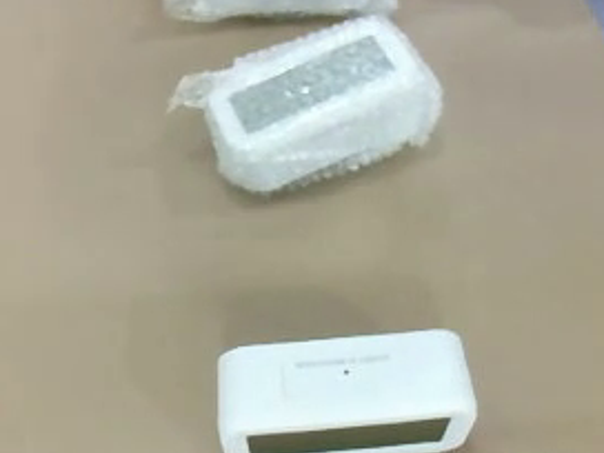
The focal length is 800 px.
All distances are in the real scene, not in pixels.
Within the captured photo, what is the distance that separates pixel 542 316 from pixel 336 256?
0.462 ft

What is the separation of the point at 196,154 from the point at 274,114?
0.268ft

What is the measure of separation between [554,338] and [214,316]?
0.713 feet

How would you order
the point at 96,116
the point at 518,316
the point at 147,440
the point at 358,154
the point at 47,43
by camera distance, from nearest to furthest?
the point at 147,440
the point at 518,316
the point at 358,154
the point at 96,116
the point at 47,43

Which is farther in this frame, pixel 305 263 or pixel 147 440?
pixel 305 263

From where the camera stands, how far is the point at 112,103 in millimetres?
606

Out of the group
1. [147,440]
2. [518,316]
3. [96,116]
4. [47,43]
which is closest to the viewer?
[147,440]

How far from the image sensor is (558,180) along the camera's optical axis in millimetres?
565

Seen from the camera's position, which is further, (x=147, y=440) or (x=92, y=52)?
(x=92, y=52)

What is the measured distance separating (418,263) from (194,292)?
0.484ft

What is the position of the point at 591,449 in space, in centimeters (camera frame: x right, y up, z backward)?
(17.7, -13.4, -45.8)

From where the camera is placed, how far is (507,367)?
488 mm

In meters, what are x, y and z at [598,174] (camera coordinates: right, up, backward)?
(0.217, 0.039, -0.567)

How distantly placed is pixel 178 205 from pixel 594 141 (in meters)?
0.311

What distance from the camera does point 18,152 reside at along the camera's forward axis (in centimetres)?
58.2

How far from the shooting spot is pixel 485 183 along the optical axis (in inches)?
22.18

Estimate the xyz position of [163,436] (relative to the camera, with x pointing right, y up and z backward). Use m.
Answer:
(-0.082, -0.124, -0.465)

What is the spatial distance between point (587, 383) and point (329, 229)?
0.646ft

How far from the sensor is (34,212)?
55.2 centimetres

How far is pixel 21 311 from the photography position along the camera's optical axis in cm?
50.9

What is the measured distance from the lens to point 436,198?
21.89 inches

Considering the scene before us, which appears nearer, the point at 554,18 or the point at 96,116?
the point at 96,116

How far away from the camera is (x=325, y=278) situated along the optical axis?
0.523m
